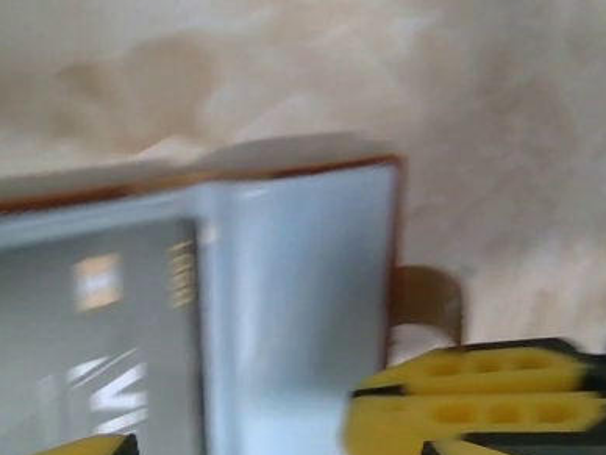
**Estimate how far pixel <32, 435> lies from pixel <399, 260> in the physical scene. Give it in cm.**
13.5 cm.

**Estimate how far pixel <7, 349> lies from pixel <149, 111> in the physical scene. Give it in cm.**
6.1 cm.

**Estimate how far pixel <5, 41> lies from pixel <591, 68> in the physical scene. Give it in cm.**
27.1 cm.

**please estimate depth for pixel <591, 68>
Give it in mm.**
301 mm.

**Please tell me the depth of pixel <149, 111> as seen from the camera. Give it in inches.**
5.6 in.

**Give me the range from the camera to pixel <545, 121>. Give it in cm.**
27.9 cm.

